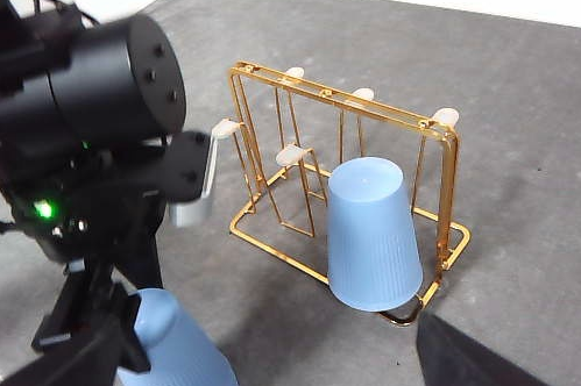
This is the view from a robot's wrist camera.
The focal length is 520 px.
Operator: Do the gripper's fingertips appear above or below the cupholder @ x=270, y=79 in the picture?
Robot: below
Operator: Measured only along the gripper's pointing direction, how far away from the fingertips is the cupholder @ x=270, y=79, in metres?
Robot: 0.370m
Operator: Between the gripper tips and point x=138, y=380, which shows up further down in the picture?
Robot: point x=138, y=380
